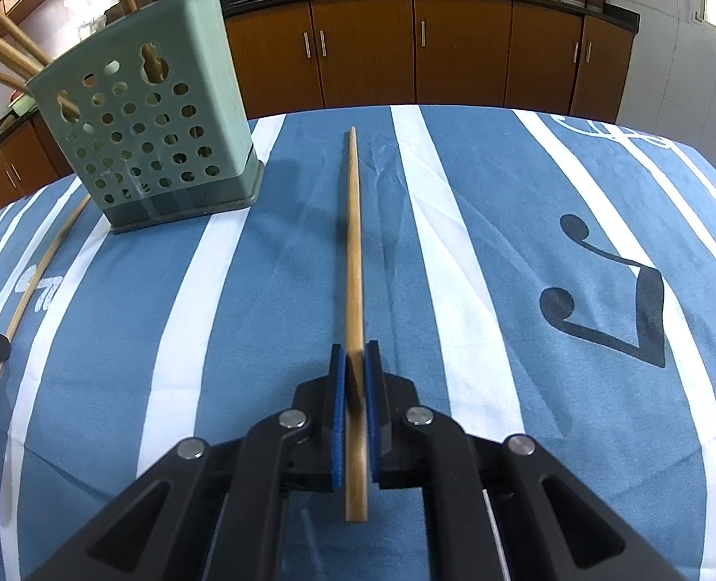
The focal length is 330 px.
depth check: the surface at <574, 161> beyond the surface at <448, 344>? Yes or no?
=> yes
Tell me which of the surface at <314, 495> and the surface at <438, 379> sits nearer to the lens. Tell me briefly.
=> Should be the surface at <314, 495>.
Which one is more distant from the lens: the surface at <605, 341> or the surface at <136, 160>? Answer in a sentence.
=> The surface at <136, 160> is more distant.
